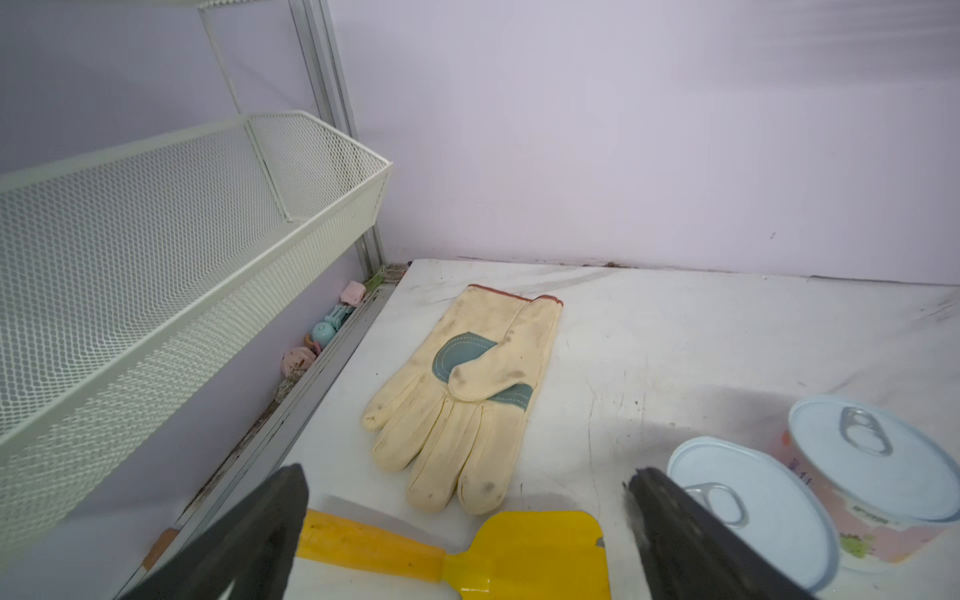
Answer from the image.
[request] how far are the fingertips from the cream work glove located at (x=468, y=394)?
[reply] Close to 21.1 centimetres.
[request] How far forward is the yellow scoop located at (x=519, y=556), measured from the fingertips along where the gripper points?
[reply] Estimated 6.0 centimetres.
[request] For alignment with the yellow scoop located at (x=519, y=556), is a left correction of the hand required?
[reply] nope
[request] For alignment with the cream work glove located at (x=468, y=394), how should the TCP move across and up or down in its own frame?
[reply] It's 0.3 centimetres left and 12.4 centimetres down in the gripper's frame.
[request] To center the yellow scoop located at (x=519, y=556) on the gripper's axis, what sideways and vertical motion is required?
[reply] To center the yellow scoop located at (x=519, y=556) on the tool axis, the gripper moves 3.0 centimetres right and 14.9 centimetres down.
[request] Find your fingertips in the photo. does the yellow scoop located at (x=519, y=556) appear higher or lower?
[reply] The yellow scoop located at (x=519, y=556) is lower in the photo.
